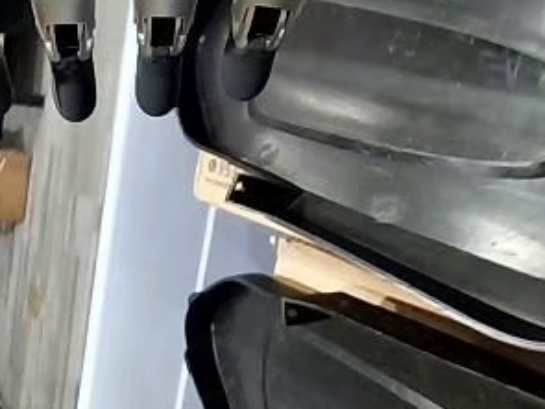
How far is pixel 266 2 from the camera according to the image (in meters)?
0.127

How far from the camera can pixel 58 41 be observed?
0.140 metres

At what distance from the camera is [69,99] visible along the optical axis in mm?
165

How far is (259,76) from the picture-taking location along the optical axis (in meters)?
0.166
